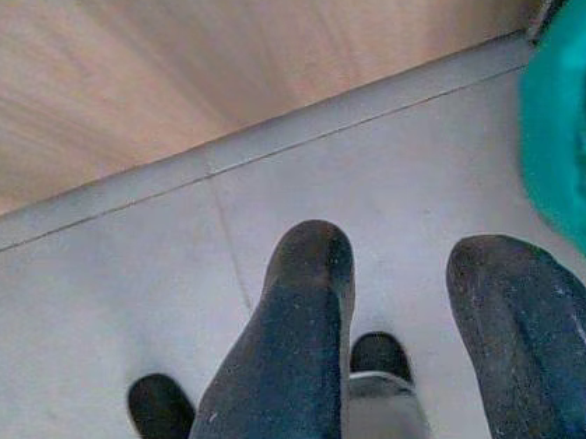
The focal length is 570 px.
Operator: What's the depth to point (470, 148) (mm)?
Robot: That's 642 millimeters.
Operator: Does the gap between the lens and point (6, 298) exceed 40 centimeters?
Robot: yes
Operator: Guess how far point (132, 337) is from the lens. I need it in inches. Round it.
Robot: 28 inches.
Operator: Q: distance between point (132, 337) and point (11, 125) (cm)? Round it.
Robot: 30 centimeters or so.
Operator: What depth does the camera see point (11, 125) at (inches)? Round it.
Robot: Maybe 20 inches.
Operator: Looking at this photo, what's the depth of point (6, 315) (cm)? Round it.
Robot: It's 74 centimeters away.
